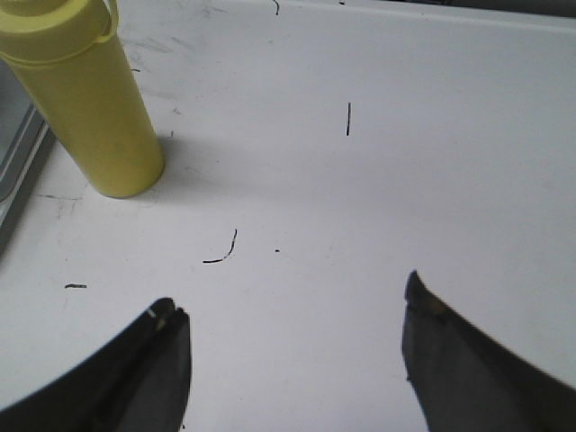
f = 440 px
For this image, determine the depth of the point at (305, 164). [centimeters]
It's about 38 cm away.
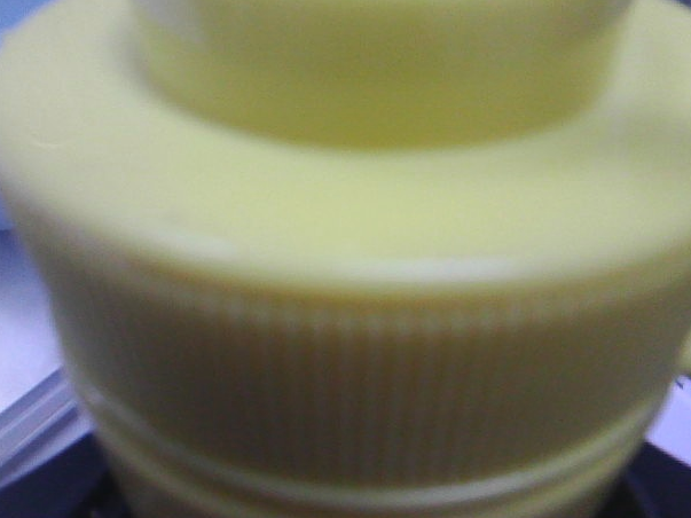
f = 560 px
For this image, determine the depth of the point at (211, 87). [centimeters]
It's about 10 cm away.
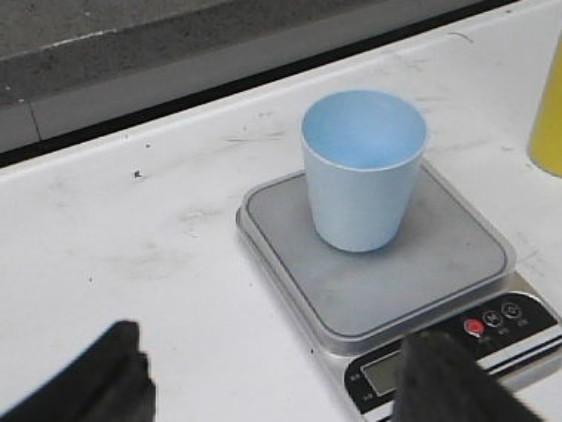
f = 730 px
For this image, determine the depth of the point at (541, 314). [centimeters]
It's about 45 cm away.
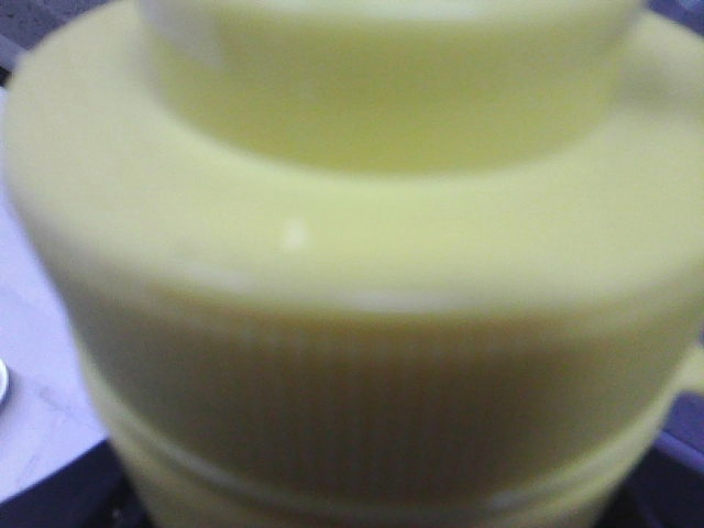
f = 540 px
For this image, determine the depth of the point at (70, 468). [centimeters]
It's about 9 cm away.
